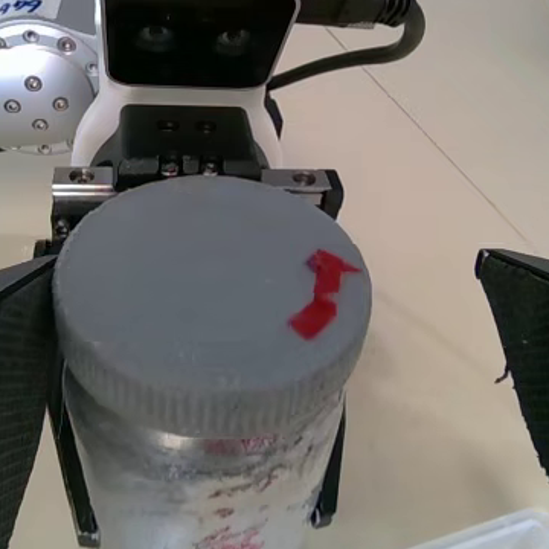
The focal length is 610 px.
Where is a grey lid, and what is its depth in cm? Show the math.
Location: (185, 276)
Edge pixels: (55, 307), (369, 307)
Apparent size = 369 - 55 = 314 px
True size ≈ 4.1 cm
Distance = focal length * true size / apparent size = 610 * 4.1 / 314 = 8.0 cm
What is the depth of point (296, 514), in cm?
9.6
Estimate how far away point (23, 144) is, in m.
0.221
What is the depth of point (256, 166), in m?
0.147
